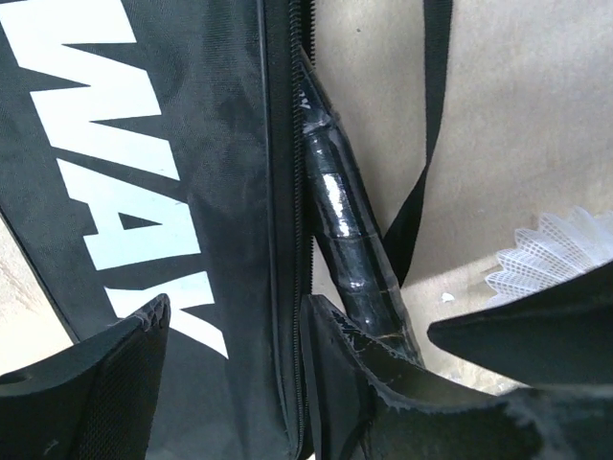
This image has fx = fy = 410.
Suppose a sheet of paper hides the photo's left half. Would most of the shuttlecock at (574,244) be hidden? no
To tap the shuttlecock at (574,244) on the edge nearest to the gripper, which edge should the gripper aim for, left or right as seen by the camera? left
